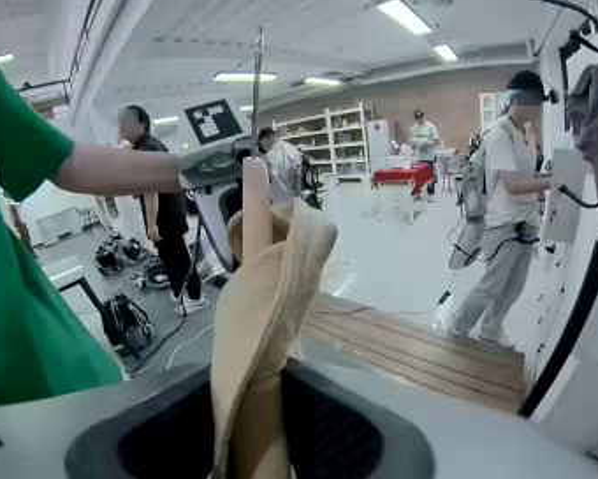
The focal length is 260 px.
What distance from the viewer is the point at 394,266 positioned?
271.7 centimetres

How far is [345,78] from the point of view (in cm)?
486.0

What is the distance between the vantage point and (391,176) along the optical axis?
3.595 meters

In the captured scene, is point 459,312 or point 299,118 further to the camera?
point 299,118

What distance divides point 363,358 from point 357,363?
0.182 feet

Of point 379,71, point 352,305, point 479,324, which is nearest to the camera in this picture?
point 479,324

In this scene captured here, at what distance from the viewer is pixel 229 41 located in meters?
2.851

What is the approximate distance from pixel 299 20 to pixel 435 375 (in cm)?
362.6

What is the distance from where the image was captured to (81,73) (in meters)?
2.375

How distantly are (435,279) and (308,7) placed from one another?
3053 mm

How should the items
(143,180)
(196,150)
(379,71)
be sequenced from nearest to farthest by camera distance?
(196,150), (143,180), (379,71)

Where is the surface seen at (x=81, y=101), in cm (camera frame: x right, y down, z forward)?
(-341.6, -222.8, 308.3)

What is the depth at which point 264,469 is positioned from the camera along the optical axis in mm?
83

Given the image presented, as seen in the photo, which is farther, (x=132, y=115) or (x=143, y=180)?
(x=132, y=115)

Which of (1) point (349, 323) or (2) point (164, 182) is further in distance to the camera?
(1) point (349, 323)

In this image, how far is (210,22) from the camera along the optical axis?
2232mm

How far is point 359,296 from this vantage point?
2366mm

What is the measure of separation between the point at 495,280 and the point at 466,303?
0.262 metres

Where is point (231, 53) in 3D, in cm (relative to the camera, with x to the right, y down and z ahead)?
(-84.8, -251.2, 303.8)

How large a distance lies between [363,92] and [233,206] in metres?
5.921

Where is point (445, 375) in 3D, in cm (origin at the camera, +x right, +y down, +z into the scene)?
(88.6, 80.3, 142.8)

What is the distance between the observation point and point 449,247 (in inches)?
113.83

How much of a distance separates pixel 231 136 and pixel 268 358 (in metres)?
0.231
